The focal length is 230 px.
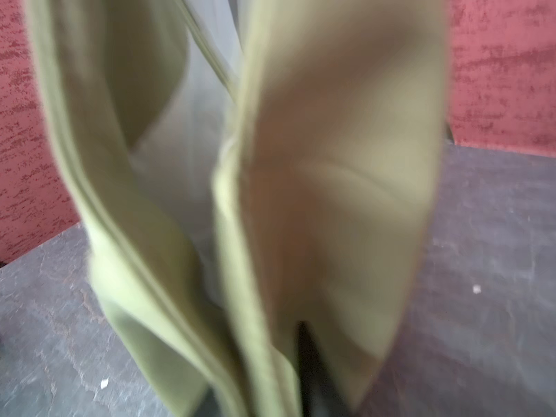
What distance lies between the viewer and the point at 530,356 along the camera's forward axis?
0.20 meters

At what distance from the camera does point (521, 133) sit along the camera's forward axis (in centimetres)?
39.6

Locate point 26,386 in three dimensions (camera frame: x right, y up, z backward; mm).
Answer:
(-291, -193, -263)

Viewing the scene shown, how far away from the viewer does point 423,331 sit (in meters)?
0.23

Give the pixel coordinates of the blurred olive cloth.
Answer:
(335, 145)

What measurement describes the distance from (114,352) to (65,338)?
8.9 centimetres

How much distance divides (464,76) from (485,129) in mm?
95

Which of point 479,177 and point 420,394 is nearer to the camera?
point 420,394

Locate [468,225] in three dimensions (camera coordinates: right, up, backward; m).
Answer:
(0.238, -0.020, -0.306)

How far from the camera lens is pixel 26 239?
0.51 m

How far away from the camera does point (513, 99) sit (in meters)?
0.38

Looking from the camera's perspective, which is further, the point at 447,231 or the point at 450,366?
the point at 447,231

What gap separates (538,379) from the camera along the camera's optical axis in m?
0.19

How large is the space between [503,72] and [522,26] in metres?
0.06

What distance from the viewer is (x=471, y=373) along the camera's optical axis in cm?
20.2

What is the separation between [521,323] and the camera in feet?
0.72

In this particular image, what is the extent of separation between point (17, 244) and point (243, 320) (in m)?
0.70
